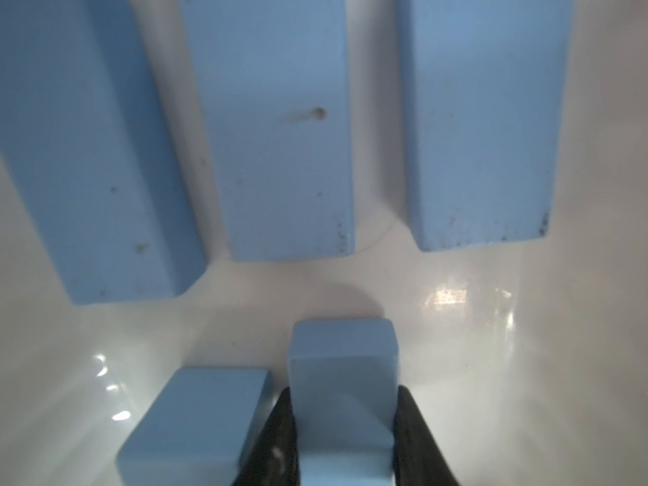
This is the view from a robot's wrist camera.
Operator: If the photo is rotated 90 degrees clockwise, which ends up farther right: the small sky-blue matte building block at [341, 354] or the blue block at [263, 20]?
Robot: The blue block.
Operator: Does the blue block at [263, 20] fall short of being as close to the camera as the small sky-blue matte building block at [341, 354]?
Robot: No.
